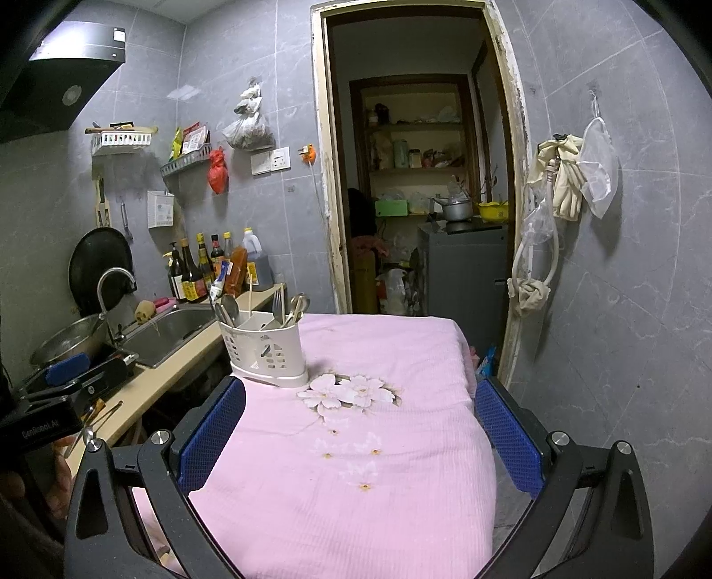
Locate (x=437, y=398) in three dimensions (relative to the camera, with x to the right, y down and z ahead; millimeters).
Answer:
(136, 169, 436)

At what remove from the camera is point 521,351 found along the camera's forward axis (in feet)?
3.26

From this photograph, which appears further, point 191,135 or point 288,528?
point 191,135

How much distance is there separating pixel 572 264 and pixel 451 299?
0.72m

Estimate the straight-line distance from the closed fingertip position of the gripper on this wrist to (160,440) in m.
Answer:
0.09

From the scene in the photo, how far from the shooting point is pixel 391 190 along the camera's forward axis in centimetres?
211.6

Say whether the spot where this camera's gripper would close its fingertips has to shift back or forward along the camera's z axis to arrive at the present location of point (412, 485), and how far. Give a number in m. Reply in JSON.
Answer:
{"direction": "forward", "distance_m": 0.149}

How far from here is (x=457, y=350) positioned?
0.57 metres

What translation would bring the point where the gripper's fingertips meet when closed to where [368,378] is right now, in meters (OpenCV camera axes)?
(0.019, 0.113, 0.378)

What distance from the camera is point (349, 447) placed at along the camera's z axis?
352 millimetres

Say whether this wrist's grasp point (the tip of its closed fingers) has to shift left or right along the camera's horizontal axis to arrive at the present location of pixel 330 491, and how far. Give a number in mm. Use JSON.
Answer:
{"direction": "left", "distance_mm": 36}

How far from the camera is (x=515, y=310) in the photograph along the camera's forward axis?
88.6 centimetres

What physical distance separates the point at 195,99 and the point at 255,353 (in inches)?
48.91

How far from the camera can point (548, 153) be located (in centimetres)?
58.6

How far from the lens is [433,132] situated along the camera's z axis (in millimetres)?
1872

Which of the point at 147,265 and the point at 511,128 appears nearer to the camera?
the point at 511,128

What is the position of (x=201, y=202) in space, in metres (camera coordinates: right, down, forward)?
(-0.711, -0.443, 1.043)

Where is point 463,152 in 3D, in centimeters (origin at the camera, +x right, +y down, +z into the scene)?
(84.5, -119.0, 185.2)

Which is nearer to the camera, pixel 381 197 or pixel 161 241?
pixel 161 241

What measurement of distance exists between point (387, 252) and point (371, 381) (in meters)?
1.66

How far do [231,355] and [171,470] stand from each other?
0.52m

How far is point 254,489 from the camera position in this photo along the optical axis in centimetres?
28.0

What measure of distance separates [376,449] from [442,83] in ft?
7.83

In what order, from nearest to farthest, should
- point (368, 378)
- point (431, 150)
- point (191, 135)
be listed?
1. point (368, 378)
2. point (191, 135)
3. point (431, 150)

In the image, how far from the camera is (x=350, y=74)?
170.1 centimetres

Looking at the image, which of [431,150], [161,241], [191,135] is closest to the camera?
[191,135]

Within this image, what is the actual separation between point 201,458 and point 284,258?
105.1 centimetres
